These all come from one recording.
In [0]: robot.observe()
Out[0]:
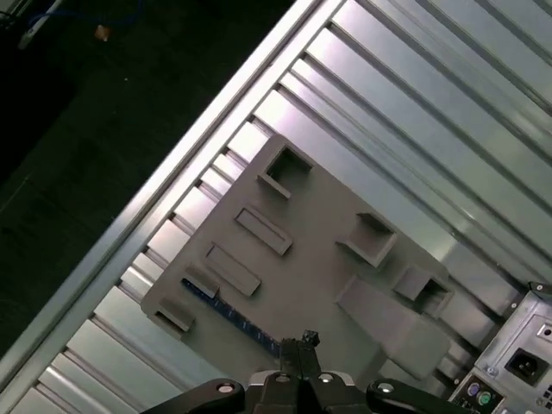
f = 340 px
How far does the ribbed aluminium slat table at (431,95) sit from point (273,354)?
That's roughly 11.4 inches.
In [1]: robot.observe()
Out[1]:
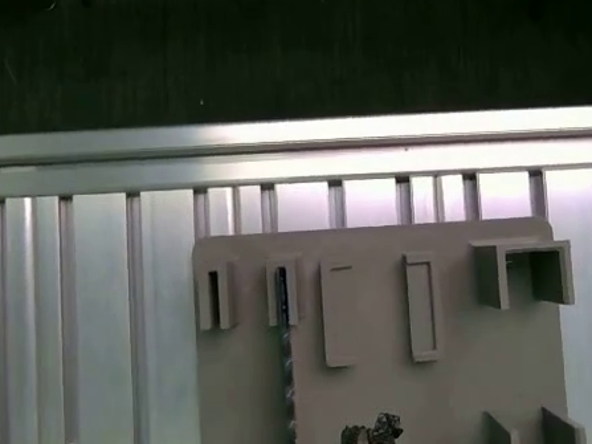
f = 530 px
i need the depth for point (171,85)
Looks like 44.5 inches.
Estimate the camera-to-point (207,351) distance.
That's 11.8 inches.
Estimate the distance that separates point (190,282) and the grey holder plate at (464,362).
They're about 6.4 inches apart.
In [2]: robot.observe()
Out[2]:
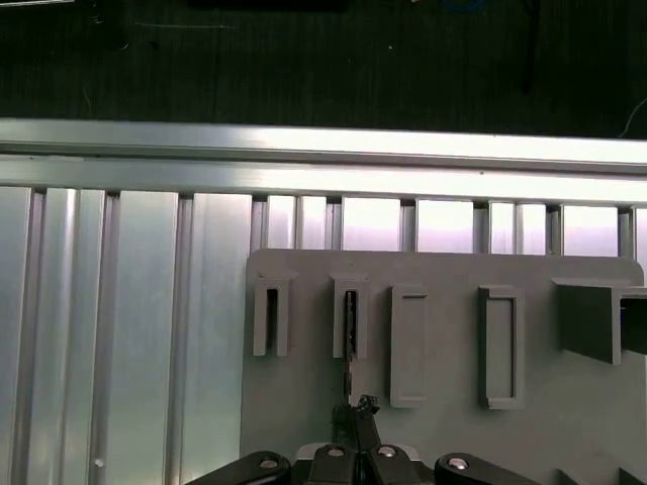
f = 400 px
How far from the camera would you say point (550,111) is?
40.7 inches, roughly.
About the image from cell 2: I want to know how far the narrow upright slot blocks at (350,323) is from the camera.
Roughly 7.6 inches from the viewpoint.
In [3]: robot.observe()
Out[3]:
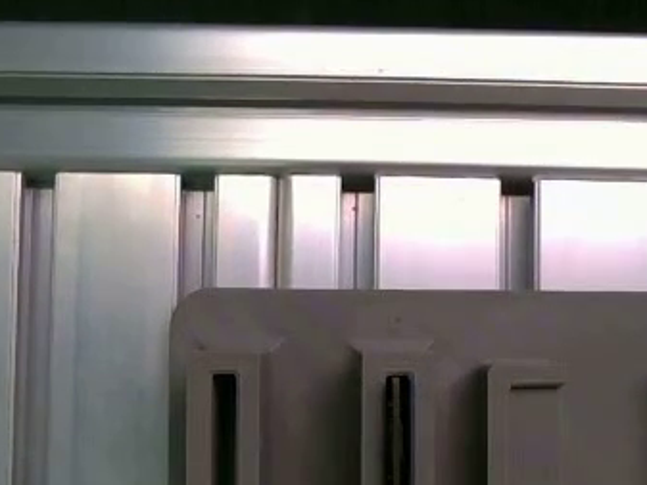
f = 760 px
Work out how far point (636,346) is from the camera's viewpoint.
About 7.0 inches.
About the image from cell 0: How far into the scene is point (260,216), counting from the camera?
Somewhere near 12.0 inches.
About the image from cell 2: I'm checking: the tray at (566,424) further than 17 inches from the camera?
no
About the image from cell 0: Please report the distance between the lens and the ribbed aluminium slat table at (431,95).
Looks like 13.1 inches.
